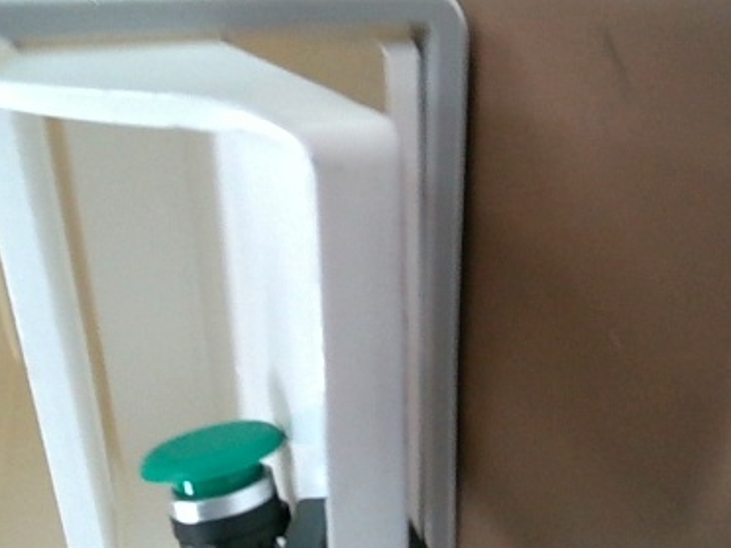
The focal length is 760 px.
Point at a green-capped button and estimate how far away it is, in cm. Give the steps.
Pixel: (211, 462)
Edge pixels: (142, 477), (278, 446)
Apparent span = √((278 - 142)² + (477 - 446)²) = 139 px
Real span ≈ 3.4 cm
Distance from the camera = focal length × real span / apparent span = 760 × 3.4 / 139 = 18.6 cm
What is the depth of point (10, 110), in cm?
22.5
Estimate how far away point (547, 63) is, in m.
0.230
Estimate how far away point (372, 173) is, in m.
0.112
